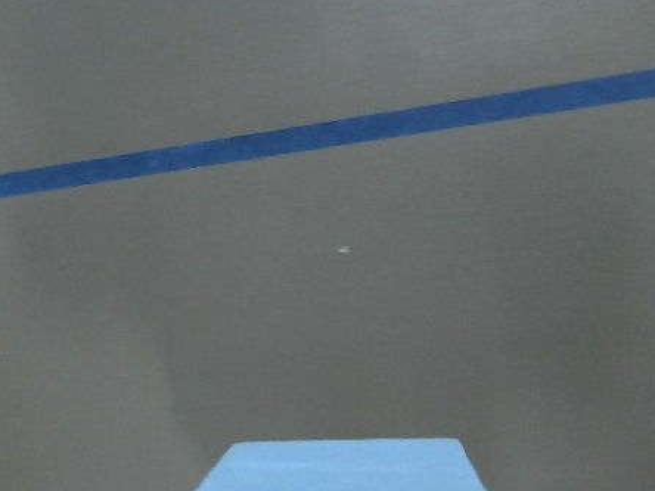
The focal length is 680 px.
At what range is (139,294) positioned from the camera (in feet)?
0.892

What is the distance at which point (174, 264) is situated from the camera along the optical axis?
0.271m

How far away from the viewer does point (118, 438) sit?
0.270 meters

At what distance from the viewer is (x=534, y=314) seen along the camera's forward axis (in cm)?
25.5

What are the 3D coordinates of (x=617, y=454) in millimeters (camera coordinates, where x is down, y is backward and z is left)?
(74, -250, -102)

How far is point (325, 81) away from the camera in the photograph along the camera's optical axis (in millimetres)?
267

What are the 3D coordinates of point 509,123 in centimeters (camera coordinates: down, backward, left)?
(-4.6, -25.8, -6.8)

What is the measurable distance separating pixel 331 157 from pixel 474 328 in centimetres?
8.4

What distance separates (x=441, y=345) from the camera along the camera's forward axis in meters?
0.258

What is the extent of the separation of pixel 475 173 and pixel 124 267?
143 millimetres

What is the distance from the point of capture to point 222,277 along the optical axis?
0.268m

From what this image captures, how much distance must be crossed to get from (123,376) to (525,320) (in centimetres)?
15.8

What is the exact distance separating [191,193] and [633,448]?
188 millimetres

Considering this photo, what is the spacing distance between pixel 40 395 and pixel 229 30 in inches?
6.65

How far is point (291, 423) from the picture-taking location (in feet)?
0.863

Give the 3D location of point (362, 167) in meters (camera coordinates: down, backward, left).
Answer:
(-0.030, -0.264, -0.013)

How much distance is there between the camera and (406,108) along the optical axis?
26.3 cm

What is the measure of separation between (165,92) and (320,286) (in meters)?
0.102
